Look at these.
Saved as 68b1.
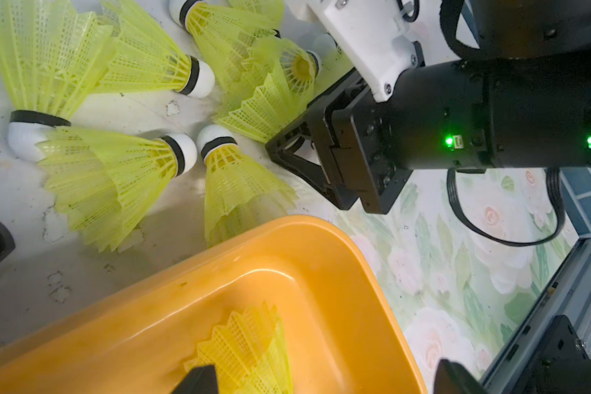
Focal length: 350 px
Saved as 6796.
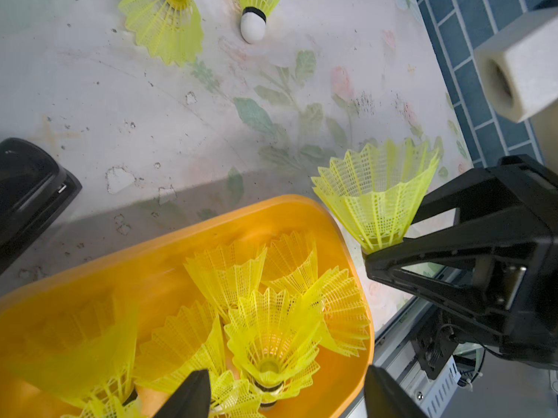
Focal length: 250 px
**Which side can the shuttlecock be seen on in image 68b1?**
left

